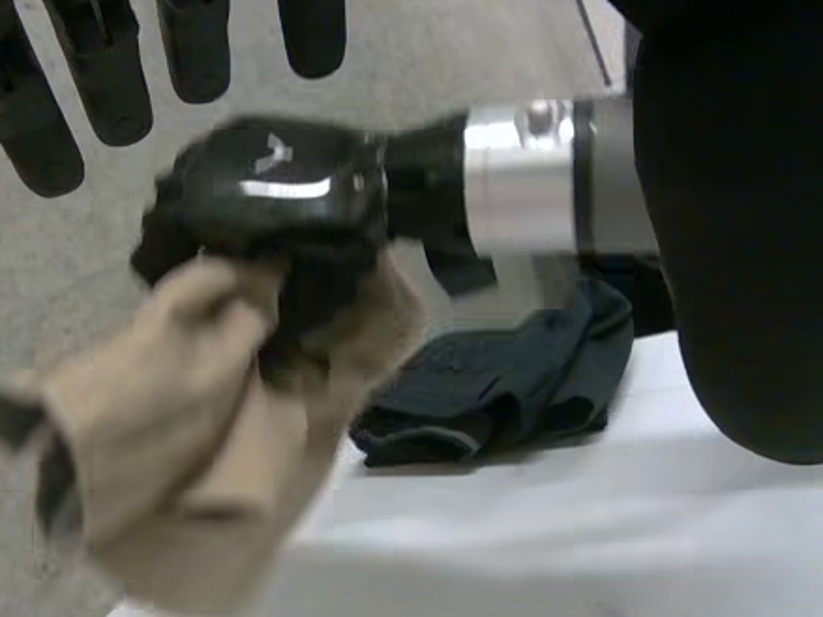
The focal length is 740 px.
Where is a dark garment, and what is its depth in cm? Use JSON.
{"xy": [480, 394], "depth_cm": 62.8}
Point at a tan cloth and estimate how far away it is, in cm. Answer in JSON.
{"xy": [186, 462], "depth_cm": 30.7}
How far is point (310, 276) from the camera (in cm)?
34.9
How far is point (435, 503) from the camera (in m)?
0.62
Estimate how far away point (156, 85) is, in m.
0.92
